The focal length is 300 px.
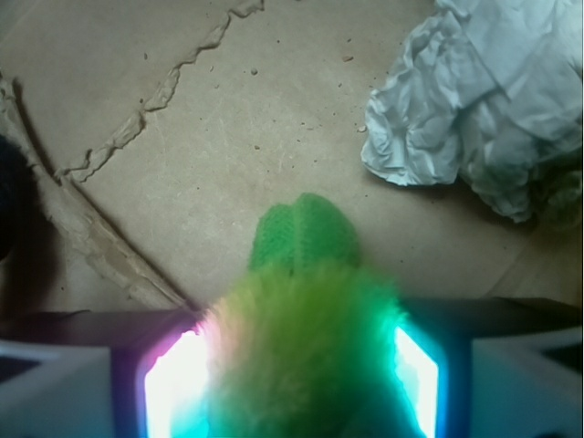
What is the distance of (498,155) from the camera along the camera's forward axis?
42 millimetres

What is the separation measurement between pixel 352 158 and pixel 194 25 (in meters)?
0.057

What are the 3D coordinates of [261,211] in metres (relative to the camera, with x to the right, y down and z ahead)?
(-0.004, -0.003, 0.076)

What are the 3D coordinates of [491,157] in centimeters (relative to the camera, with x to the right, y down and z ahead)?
(3.2, -1.0, 4.3)

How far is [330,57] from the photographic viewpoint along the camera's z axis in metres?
0.073

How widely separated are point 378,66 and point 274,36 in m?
0.027

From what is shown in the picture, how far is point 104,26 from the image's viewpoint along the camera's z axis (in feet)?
0.280

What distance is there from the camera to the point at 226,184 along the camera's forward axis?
0.255 ft

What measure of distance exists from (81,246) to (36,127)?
1.63 inches

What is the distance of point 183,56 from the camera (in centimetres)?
8.0

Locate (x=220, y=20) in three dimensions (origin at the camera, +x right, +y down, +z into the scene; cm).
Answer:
(-1.6, -5.5, 7.9)

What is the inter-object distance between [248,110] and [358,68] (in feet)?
0.096

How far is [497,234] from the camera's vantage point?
67 mm

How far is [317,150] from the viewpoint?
0.075 meters

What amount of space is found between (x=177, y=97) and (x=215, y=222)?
0.036 metres

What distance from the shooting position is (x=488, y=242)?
6.8 centimetres

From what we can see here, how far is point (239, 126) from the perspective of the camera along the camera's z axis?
0.254ft
